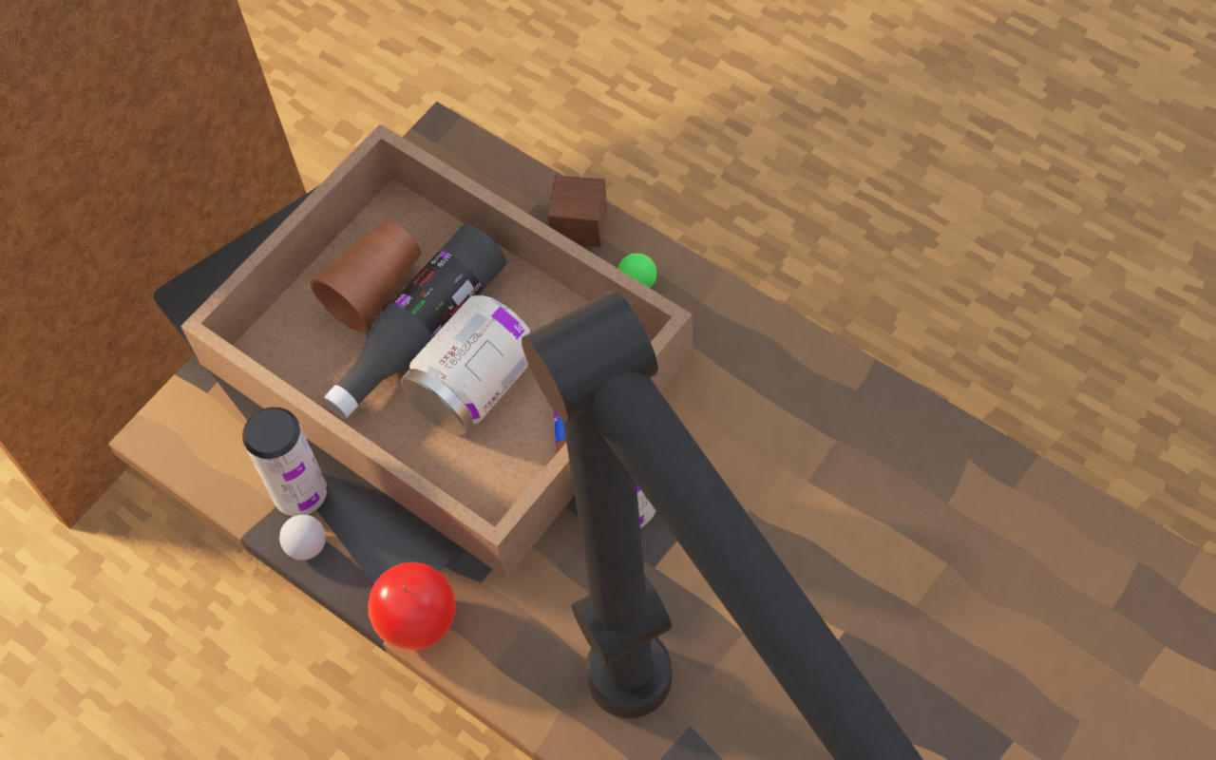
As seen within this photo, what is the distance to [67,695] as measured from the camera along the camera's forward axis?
228.9 cm

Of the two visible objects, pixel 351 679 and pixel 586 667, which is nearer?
pixel 586 667

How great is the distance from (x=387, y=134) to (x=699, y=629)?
0.61 metres

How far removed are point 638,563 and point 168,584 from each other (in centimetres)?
118.6

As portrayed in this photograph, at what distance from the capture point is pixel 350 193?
183.8 centimetres

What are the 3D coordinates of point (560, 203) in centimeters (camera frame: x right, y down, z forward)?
(-4.8, -18.0, 180.8)

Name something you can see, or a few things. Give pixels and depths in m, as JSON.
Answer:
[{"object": "bottle", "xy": [419, 313], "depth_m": 1.743}, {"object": "block", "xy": [579, 209], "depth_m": 1.803}]

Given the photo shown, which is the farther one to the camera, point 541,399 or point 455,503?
point 541,399

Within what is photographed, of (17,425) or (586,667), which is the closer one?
(586,667)

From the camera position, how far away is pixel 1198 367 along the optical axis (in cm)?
242.6

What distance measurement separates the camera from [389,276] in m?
1.77

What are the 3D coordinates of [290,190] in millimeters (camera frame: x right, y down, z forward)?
(-434, -259, 2420)

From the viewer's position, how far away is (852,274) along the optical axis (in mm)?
2530

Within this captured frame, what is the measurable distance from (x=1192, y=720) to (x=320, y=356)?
2.951ft

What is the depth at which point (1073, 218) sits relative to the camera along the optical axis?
2.55 m

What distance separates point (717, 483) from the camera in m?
1.07

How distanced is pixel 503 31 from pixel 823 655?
1.88 meters

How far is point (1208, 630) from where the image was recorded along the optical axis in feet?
5.26
